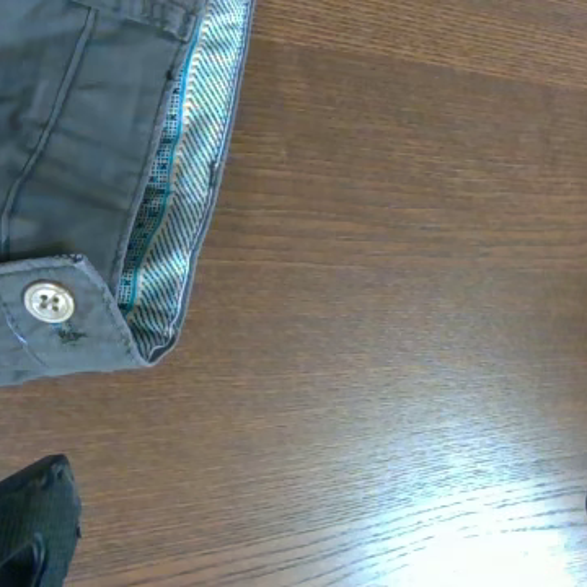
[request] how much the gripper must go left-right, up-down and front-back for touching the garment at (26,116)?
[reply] left 0.110 m, up 0.047 m and forward 0.125 m
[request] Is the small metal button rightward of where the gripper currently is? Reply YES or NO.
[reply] NO
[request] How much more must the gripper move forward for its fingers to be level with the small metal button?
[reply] about 0.079 m
